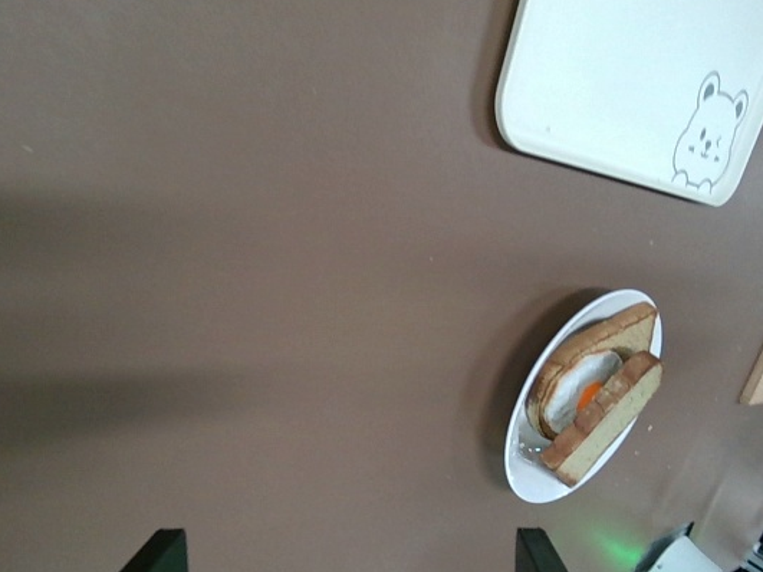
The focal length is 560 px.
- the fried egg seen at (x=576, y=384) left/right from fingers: right: 6.8 inches
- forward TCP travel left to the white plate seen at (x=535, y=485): 13.9 inches
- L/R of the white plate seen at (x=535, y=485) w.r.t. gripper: right
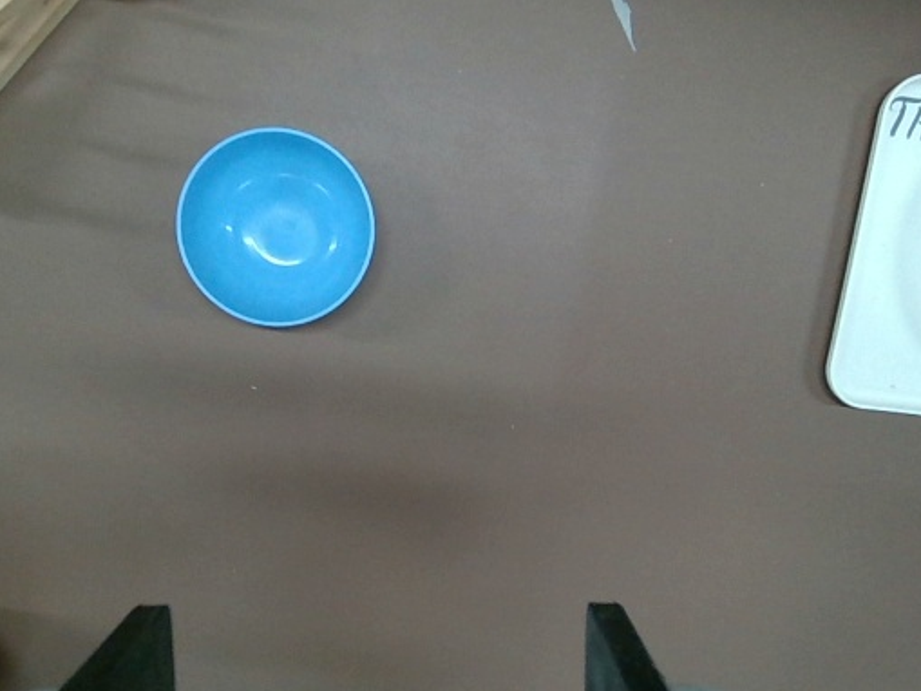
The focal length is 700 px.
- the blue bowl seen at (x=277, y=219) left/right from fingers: left: 3.9 inches
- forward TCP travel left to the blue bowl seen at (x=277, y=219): 14.2 inches
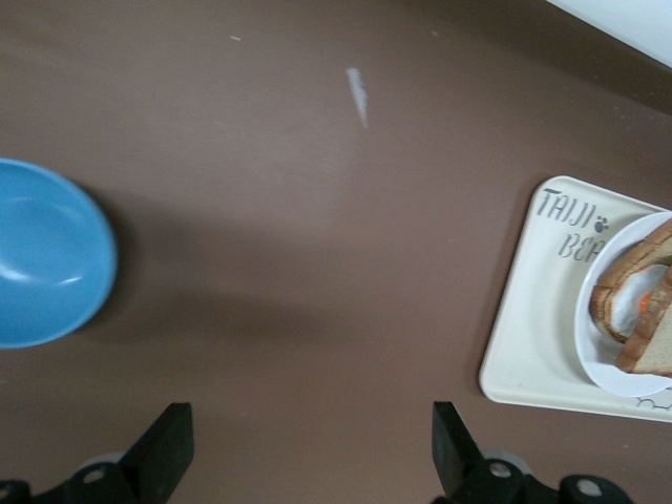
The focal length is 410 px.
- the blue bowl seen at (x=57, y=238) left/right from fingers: left: 8.4 inches
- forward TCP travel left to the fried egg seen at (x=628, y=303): 11.6 inches
